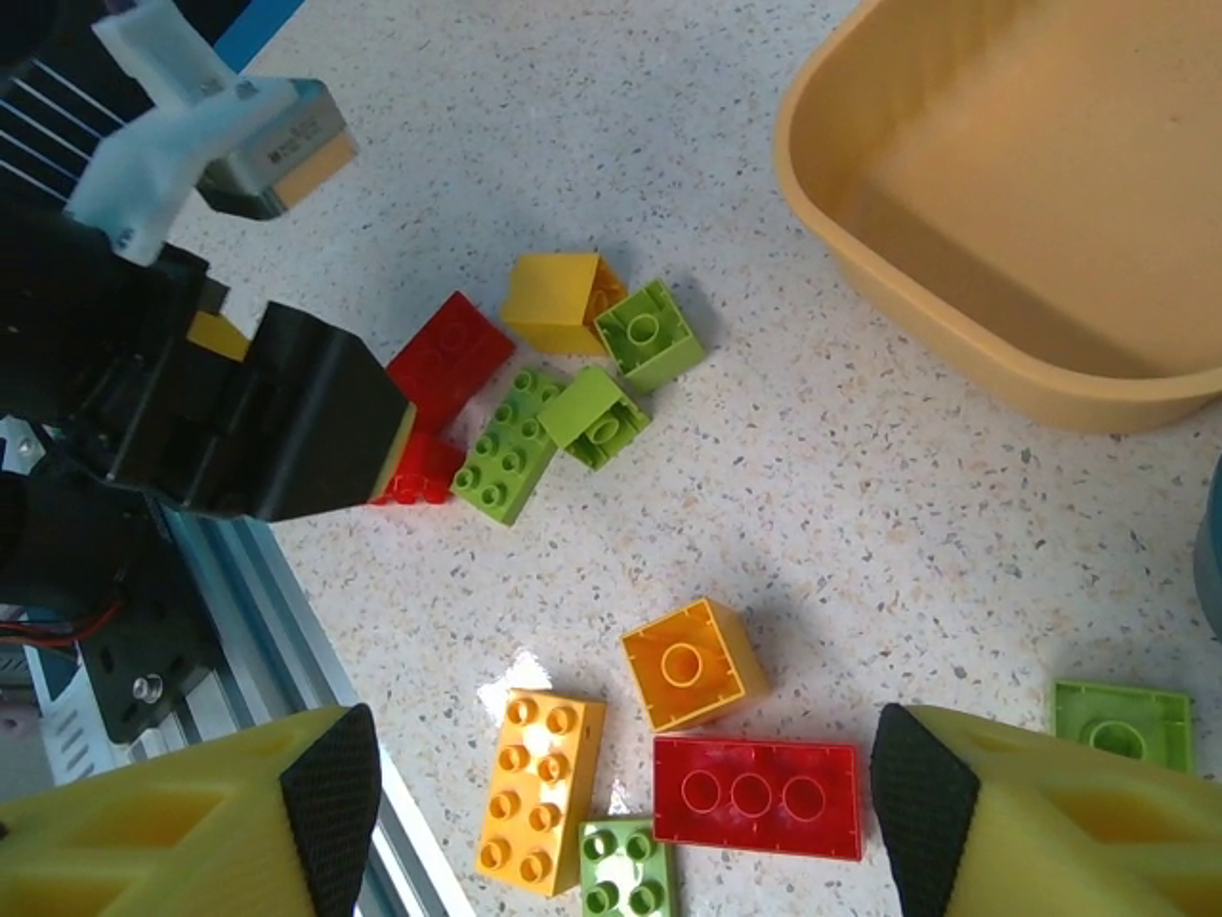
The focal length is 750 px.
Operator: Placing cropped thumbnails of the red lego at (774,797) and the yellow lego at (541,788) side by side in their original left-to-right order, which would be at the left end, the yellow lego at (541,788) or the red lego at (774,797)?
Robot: The yellow lego.
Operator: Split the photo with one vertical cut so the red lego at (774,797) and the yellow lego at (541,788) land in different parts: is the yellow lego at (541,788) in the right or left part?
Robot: Left.
